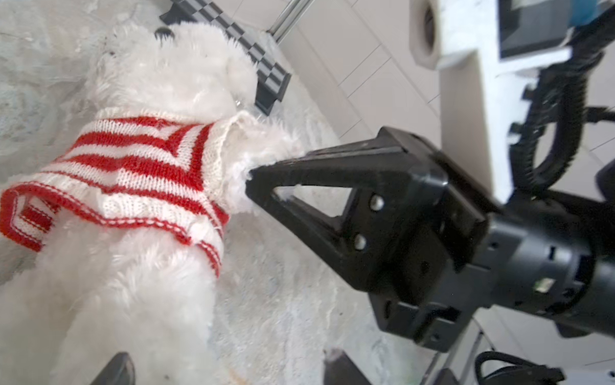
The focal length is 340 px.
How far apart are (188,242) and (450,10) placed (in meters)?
0.140

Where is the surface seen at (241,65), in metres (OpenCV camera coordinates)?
(-0.052, -0.090, 0.251)

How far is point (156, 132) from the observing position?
0.179 m

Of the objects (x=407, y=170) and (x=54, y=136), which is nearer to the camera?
(x=407, y=170)

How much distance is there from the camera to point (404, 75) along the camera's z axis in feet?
2.562

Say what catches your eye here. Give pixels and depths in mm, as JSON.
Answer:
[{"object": "fluffy white plush teddy bear", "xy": [158, 286], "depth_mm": 139}]

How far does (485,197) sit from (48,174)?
0.202 m

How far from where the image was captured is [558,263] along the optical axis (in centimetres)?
18.2

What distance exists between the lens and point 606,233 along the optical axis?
191 mm

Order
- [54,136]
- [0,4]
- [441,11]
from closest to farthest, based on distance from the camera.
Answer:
[441,11], [54,136], [0,4]

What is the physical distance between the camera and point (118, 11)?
1.495ft

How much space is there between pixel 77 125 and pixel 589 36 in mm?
378

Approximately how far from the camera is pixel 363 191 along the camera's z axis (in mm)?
183

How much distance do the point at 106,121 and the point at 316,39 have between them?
2.506 feet

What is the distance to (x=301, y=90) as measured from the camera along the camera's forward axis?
798 mm

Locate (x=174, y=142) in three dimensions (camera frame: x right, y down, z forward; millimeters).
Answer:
(-73, -25, 174)

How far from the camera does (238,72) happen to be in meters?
0.249

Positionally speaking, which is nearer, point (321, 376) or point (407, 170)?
point (407, 170)
